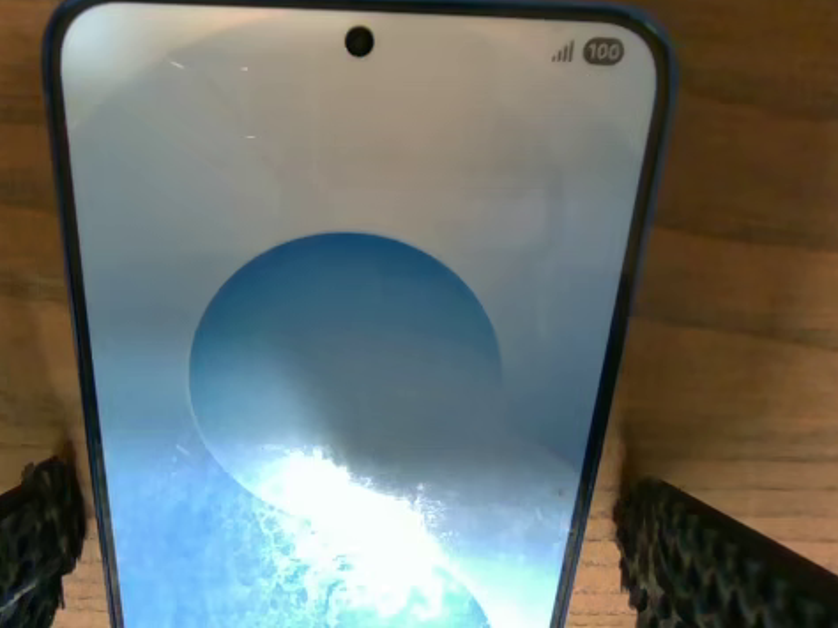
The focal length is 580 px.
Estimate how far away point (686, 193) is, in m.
0.080
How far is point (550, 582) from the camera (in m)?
0.093
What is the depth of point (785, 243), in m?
0.082
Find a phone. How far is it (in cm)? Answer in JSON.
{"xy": [356, 167], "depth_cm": 7.2}
